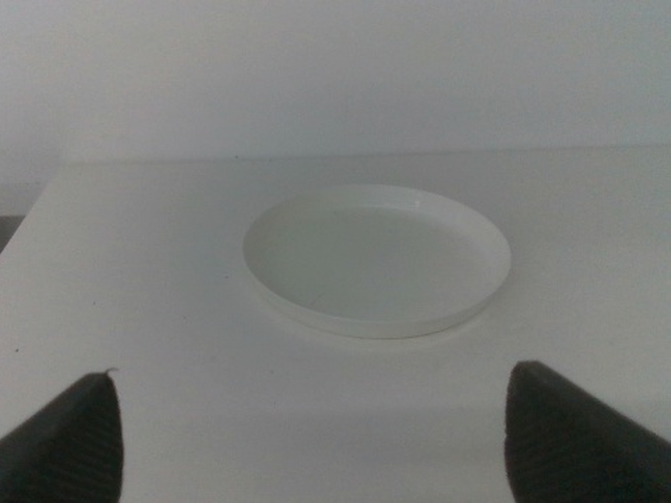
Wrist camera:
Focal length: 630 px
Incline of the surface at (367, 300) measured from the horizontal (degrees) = 1
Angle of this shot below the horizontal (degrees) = 31
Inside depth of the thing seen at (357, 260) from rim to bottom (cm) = 1.7
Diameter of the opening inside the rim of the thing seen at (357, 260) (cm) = 17.2
